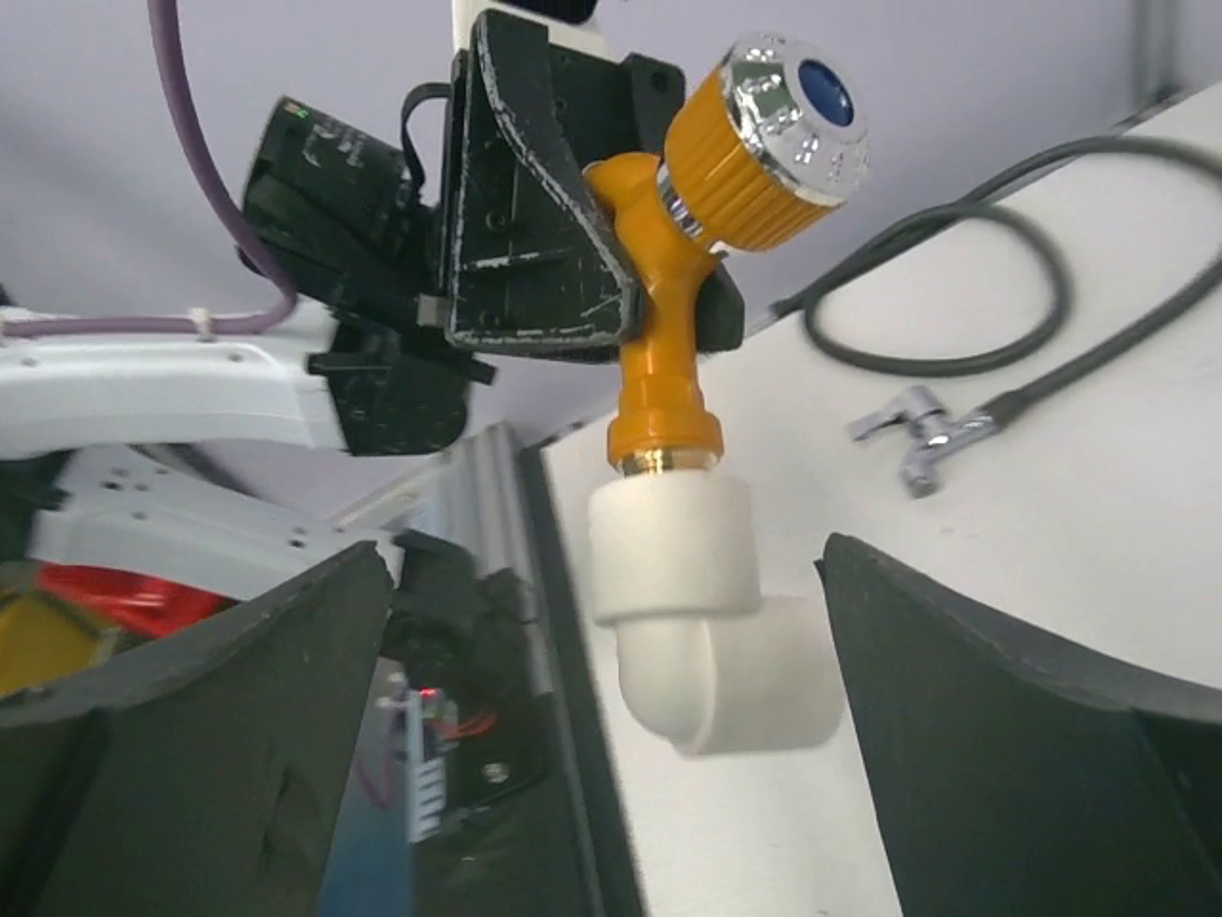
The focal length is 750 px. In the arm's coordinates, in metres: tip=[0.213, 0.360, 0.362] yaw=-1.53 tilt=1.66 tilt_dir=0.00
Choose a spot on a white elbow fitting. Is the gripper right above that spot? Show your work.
White elbow fitting: pixel (728, 669)
Spot straight below the gripper: (621, 574)
Error right in the image ≈ 0.016 m
Error up in the image ≈ -0.019 m
Image right, in the arm's axes = (cos(yaw), sin(yaw)) = (cos(-1.53), sin(-1.53)) = (0.041, -0.999)
Image up, in the arm's axes = (-sin(yaw), cos(yaw)) = (0.999, 0.041)
Move = error right × image right + error up × image up = 0.016 × (0.041, -0.999) + (-0.019) × (0.999, 0.041) = (-0.018, -0.017) m
Target = tip + move = (0.213, 0.360) + (-0.018, -0.017) = (0.195, 0.343) m
Length of the move = √((-0.018)² + (-0.017)²) = 0.025 m
Lined up (within 0.02 m)? 0.025 ≥ 0.02, so no
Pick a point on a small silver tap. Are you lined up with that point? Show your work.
Small silver tap: pixel (936, 430)
Spot straight below the gripper: (621, 574)
Error right in the image ≈ 0.100 m
Error up in the image ≈ 0.299 m
Image right, in the arm's axes = (cos(yaw), sin(yaw)) = (cos(-1.53), sin(-1.53)) = (0.041, -0.999)
Image up, in the arm's axes = (-sin(yaw), cos(yaw)) = (0.999, 0.041)
Move = error right × image right + error up × image up = 0.100 × (0.041, -0.999) + 0.299 × (0.999, 0.041) = (0.303, -0.088) m
Target = tip + move = (0.213, 0.360) + (0.303, -0.088) = (0.516, 0.272) m
Length of the move = √(0.303² + (-0.088)²) = 0.316 m
Lined up (within 0.02 m)? 0.316 ≥ 0.02, so no
